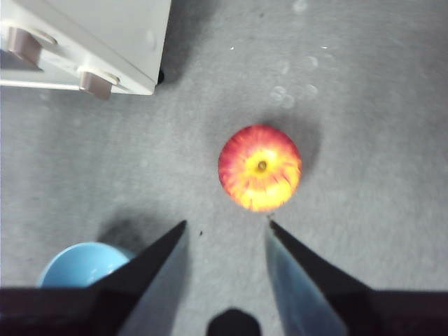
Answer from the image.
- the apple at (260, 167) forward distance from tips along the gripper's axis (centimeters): 12.7
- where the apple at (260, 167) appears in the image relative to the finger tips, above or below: above
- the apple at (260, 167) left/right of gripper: right
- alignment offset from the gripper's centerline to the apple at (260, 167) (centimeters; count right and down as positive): [2.6, 2.2]
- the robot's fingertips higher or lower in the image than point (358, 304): higher
